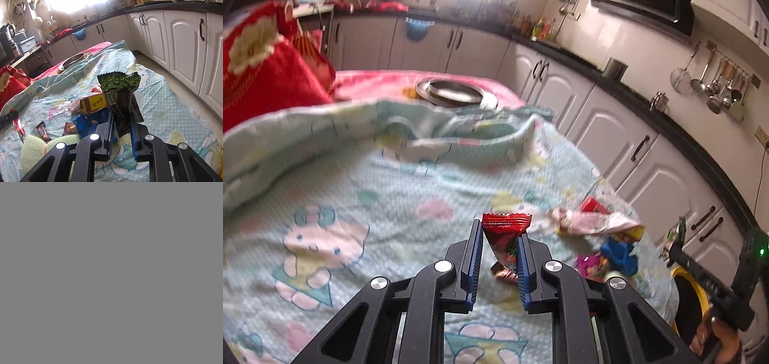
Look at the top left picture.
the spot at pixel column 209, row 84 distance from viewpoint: 50.3 cm.
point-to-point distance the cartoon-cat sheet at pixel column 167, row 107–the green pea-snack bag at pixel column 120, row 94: 12.0 cm.
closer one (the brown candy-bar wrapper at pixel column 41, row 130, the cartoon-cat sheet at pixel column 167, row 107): The cartoon-cat sheet.
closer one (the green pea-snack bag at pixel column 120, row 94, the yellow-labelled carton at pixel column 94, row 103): The green pea-snack bag.
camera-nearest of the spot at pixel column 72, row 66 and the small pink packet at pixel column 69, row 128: The small pink packet at pixel column 69, row 128.
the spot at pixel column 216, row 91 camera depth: 44.8 cm.
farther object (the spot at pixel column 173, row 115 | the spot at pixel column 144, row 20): The spot at pixel column 144, row 20.
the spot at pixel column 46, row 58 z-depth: 137.6 cm.
